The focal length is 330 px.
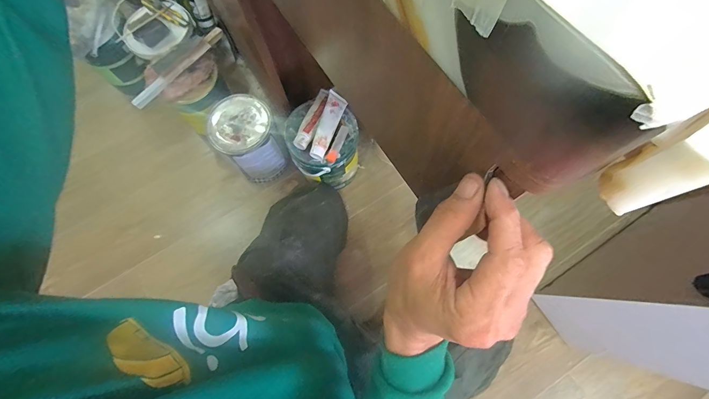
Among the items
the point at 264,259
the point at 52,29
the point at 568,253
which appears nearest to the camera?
the point at 52,29

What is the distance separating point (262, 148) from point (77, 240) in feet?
1.98

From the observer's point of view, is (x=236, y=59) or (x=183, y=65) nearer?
(x=183, y=65)

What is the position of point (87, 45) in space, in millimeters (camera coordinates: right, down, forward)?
(-665, -381, 825)

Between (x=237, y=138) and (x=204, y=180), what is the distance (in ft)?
0.89

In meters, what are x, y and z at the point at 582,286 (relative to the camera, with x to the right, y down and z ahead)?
(0.533, 0.203, 0.778)

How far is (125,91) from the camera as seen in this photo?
1037 millimetres

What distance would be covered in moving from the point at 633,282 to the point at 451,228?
28.58 inches

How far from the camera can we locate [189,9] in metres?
0.97

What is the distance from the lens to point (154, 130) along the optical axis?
1034 mm

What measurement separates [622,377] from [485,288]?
91.7 centimetres

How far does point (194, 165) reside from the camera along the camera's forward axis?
1000mm

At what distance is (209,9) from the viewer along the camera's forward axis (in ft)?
3.16

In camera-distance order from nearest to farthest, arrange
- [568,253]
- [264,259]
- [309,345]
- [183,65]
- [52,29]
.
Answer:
[52,29] < [309,345] < [264,259] < [183,65] < [568,253]

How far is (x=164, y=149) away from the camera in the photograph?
1.02m

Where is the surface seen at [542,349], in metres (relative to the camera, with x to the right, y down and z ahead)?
(0.454, 0.362, 0.806)

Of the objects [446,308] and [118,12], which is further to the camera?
[118,12]

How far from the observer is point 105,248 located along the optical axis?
0.91 meters

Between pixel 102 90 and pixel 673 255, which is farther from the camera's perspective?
pixel 102 90

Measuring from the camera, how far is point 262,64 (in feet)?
2.65

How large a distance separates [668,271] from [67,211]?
4.827ft

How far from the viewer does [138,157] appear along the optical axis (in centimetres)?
100.9

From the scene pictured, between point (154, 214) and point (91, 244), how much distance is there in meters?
0.17
